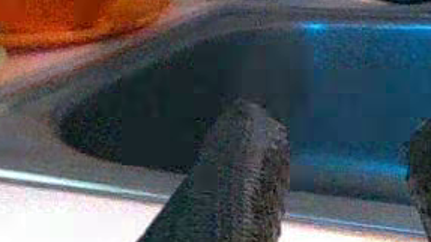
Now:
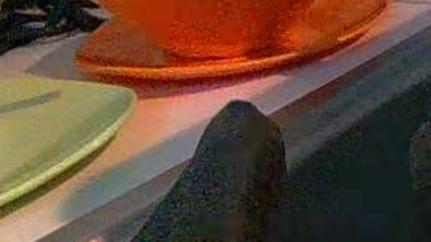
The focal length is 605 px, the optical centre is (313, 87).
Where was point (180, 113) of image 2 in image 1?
[26, 65]
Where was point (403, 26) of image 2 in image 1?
[179, 17]
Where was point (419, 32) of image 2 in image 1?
[191, 21]
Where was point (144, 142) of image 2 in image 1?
[5, 78]
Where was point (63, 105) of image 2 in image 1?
out of view
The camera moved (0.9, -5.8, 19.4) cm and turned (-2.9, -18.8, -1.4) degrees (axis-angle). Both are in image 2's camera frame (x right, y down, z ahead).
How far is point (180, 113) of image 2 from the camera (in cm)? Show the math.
Match in image 1: (26, 65)
Lens distortion: small
With the camera's turn undone = (26, 65) rotated by (2.9, 18.8, 1.4) degrees = (244, 33)
Shift in y = 33 - 113 = -80 px
Pixels from centre = 33 - 87 = -54 px
Depth = (focal length · move down - pixels from centre · move ahead) / shift = (605 · (-5.8) - (-54) · 19.4) / (-80) = (-3509 - (-1047.6)) / (-80) = -2461.4 / (-80) = 30.8 cm
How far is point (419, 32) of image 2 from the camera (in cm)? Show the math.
Match in image 1: (191, 21)
Lens distortion: small
With the camera's turn undone = (191, 21) rotated by (2.9, 18.8, 1.4) degrees = (393, -10)
Shift in y = -10 - 32 = -42 px
Pixels from centre = -10 - 87 = -97 px
Depth = (focal length · move down - pixels from centre · move ahead) / shift = (605 · (-5.8) - (-97) · 19.4) / (-42) = (-3509 - (-1881.8)) / (-42) = -1627.2 / (-42) = 38.7 cm
